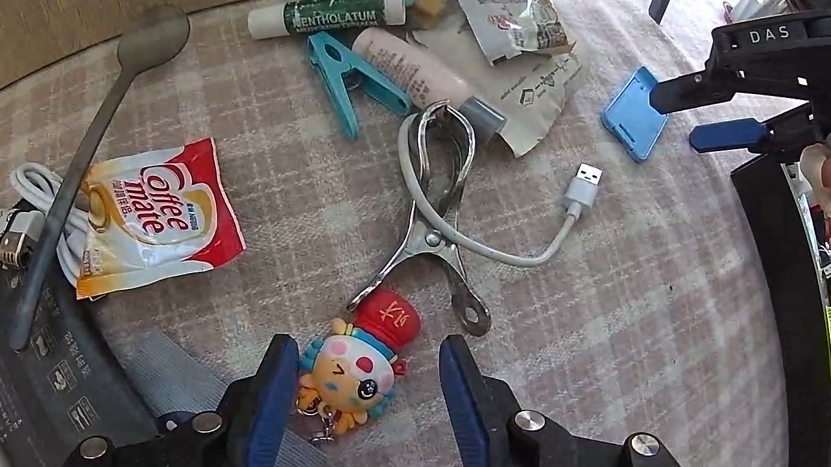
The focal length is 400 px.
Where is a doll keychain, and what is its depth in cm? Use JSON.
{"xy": [350, 367], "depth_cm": 14.2}
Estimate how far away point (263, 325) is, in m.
0.167
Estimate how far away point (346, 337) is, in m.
0.149
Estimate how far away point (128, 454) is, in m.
0.064
